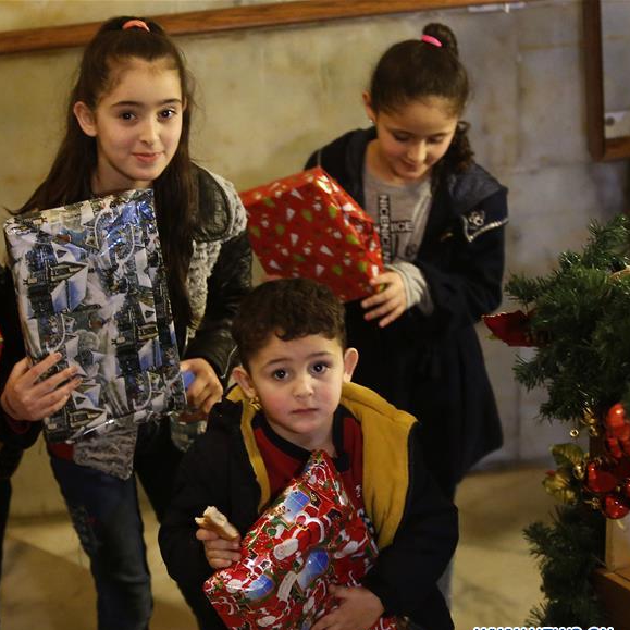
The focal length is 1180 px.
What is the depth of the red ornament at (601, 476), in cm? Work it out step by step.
Edge pixels: (597, 458), (597, 494)
Physical span ≈ 5.9 cm
Span in the image = 494 - 458 = 36 px
Depth = focal length × physical span / span in the image = 1180 × 5.9 / 36 = 193.4 cm
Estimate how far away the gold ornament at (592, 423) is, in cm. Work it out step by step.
Edge pixels: (586, 407), (597, 437)
Physical span ≈ 5.4 cm
Span in the image = √((597 - 586)² + (437 - 407)²) = 32 px
Depth = focal length × physical span / span in the image = 1180 × 5.4 / 32 = 199.1 cm
